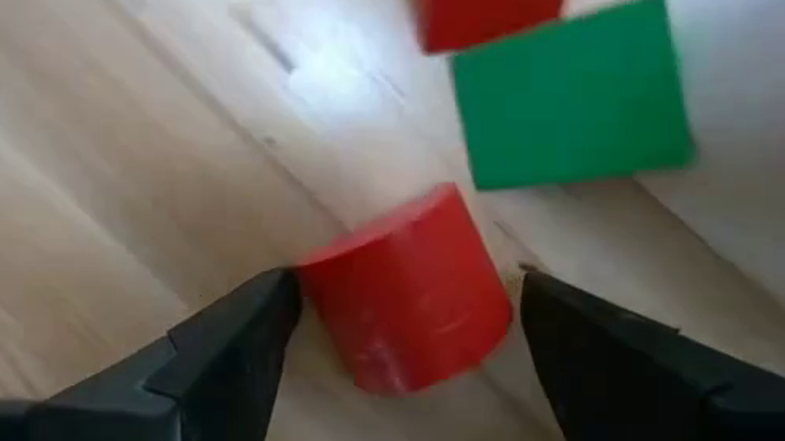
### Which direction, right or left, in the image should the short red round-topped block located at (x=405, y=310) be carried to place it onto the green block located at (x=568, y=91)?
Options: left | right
right

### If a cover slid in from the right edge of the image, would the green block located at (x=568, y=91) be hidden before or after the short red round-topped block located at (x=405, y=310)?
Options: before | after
before

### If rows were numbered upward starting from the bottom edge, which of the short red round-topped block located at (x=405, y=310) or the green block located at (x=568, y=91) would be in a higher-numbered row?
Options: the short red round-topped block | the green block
the green block

